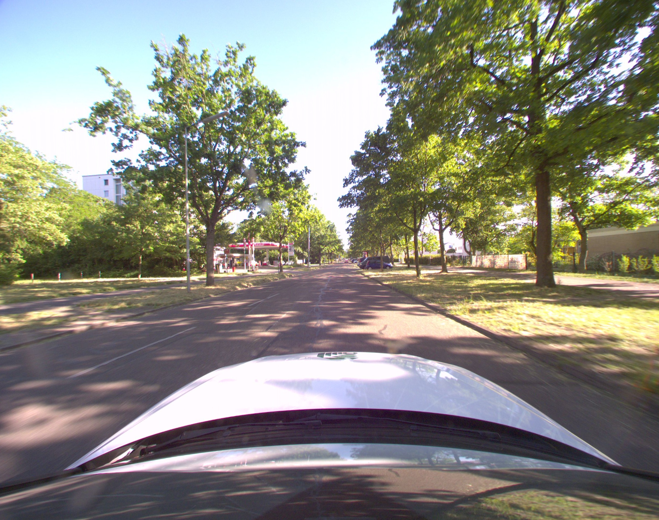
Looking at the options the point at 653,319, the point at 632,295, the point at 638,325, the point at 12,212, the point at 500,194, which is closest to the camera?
the point at 638,325

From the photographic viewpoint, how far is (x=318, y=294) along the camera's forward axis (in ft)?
36.7

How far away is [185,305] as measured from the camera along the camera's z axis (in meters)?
10.5

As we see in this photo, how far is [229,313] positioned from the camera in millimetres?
7787

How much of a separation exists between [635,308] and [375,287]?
922 cm

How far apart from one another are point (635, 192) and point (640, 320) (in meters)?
17.8

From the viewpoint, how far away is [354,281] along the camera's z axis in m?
17.6

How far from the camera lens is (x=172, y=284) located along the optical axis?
19.5 metres

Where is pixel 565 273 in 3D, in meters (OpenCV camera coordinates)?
(16.02, 0.99, 17.08)

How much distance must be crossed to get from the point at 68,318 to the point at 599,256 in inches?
1309

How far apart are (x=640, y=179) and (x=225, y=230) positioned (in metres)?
39.4

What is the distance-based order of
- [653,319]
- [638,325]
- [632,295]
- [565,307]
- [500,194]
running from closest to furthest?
[638,325]
[653,319]
[565,307]
[632,295]
[500,194]

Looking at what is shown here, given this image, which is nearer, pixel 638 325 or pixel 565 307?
pixel 638 325

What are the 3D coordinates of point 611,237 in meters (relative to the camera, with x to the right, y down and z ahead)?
(24.21, -1.83, 21.51)

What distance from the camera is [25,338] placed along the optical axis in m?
5.96

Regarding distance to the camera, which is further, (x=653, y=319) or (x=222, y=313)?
(x=222, y=313)

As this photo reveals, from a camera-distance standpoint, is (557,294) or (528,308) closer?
(528,308)

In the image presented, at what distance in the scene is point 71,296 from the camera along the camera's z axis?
12768mm

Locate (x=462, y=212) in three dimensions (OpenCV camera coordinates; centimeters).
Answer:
(1443, -513, 2776)

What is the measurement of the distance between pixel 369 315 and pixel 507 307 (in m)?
3.98

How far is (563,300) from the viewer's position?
26.9 ft

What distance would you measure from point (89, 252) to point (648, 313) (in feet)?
164

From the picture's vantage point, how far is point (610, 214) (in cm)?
1696
